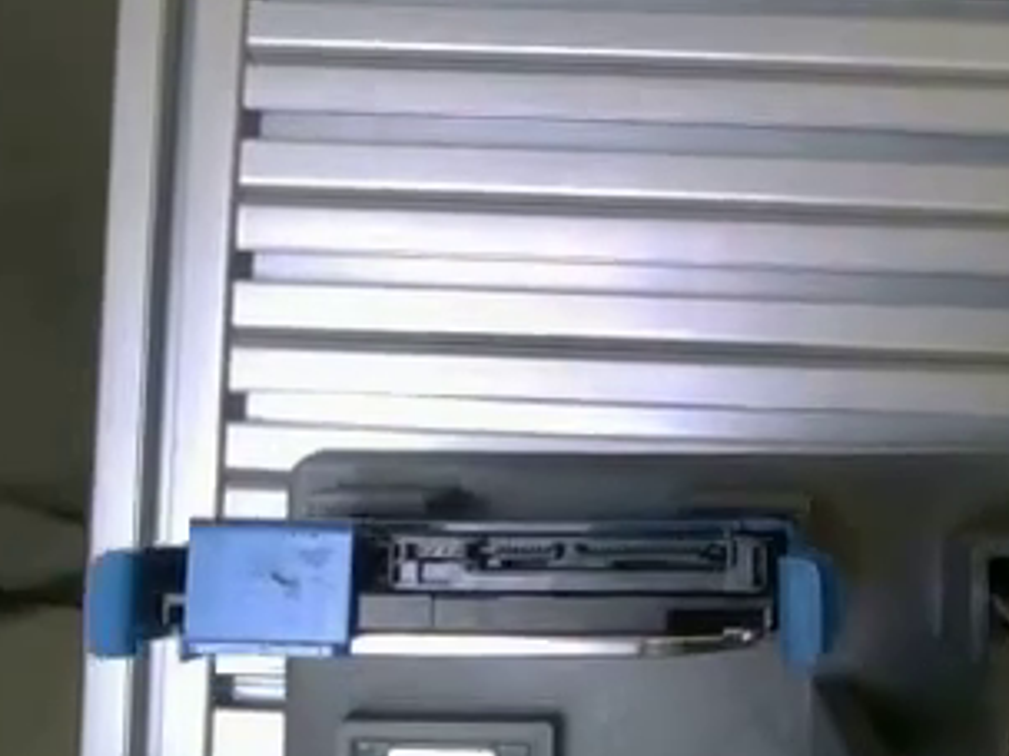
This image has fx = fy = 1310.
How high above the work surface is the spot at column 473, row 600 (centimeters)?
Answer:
It's 15.6 cm up.
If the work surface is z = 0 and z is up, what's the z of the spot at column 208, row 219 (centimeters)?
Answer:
It's 0.0 cm up.
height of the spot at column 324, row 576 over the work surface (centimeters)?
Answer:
Its height is 16.1 cm.
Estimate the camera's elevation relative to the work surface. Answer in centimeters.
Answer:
It's 36.2 cm up.
